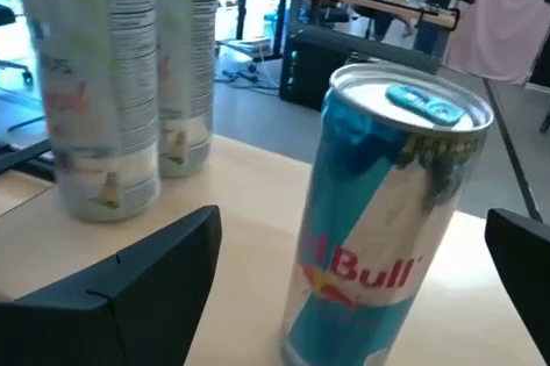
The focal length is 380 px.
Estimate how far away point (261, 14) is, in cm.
366.5
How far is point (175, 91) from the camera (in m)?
0.241
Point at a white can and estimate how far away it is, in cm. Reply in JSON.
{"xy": [97, 48], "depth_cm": 17.4}
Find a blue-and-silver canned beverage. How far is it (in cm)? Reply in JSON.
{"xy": [407, 122], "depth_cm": 10.2}
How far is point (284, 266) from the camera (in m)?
0.224
